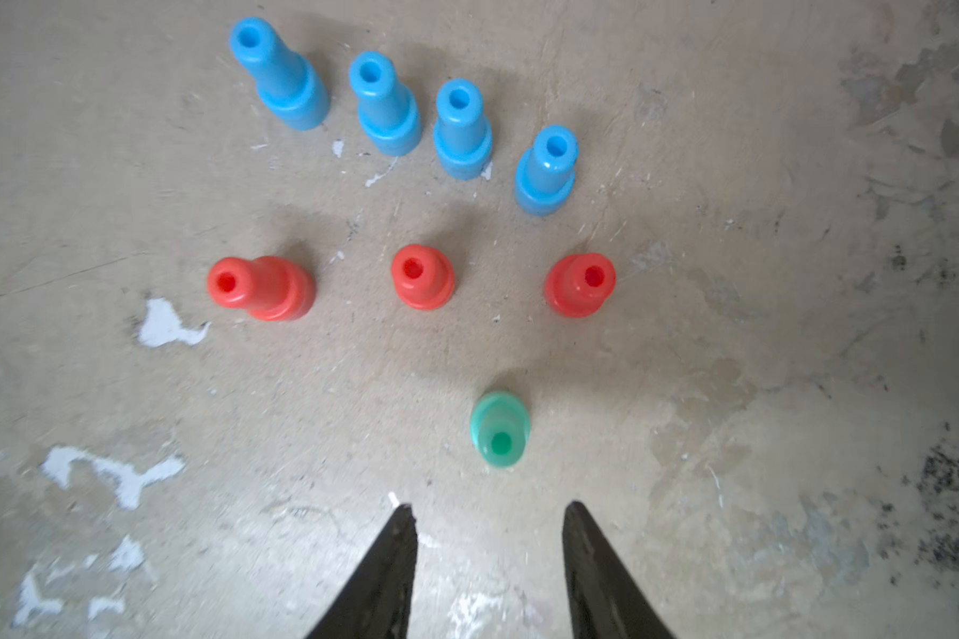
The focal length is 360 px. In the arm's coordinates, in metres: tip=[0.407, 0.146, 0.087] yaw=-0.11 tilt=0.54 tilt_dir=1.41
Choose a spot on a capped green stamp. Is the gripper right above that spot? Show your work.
Capped green stamp: at (498, 430)
Where the gripper would land: (484, 448)
Error right in the picture ≈ 0.004 m
Error up in the picture ≈ 0.016 m
Picture right, in the arm's axes = (cos(yaw), sin(yaw)) = (cos(-0.11), sin(-0.11)) = (0.994, -0.110)
Picture up, in the arm's axes = (-sin(yaw), cos(yaw)) = (0.110, 0.994)
Move = error right × picture right + error up × picture up = 0.004 × (0.994, -0.110) + 0.016 × (0.110, 0.994) = (0.006, 0.015) m
Target = tip + move = (0.407, 0.146) + (0.006, 0.015) = (0.413, 0.161) m
Length of the move = √(0.006² + 0.015²) = 0.016 m
Lined up (within 0.02 m)? 0.016 < 0.02, so yes
